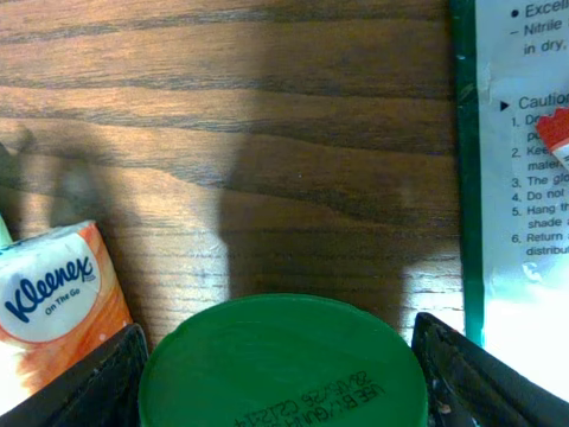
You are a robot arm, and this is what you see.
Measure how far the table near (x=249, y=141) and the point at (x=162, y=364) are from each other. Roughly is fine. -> 6 centimeters or so.
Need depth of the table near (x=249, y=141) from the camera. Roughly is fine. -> 11 centimeters or so.
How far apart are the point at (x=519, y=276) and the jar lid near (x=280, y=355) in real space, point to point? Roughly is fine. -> It comes to 6 centimeters.
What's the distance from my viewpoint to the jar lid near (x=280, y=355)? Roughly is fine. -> About 8 centimeters from the camera.
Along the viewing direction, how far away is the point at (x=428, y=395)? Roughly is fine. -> Somewhere near 9 centimeters.
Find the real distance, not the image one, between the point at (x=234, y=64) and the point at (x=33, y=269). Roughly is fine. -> Approximately 8 centimeters.
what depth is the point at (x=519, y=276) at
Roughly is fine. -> Depth: 10 centimeters.
